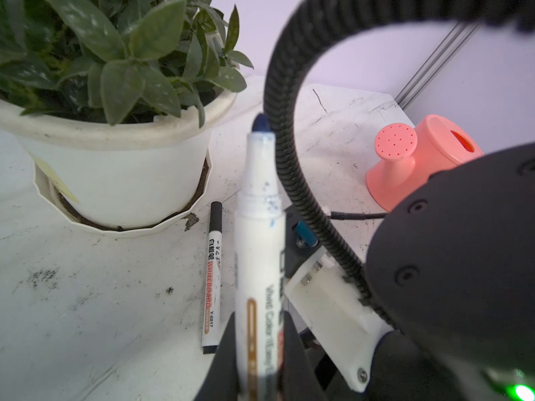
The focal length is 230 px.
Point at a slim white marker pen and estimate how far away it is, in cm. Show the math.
Location: (259, 216)
Edge pixels: (235, 257), (284, 257)
Apparent span = 284 - 235 = 49 px
Actual span: about 1.2 cm
Depth = focal length * actual span / apparent span = 230 * 1.2 / 49 = 5.6 cm
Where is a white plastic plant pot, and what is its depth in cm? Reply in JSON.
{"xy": [124, 171], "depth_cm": 14.4}
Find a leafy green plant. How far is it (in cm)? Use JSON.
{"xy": [19, 38], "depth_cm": 8.3}
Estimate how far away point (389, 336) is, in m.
0.129
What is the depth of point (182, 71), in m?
0.114
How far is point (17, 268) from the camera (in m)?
0.183
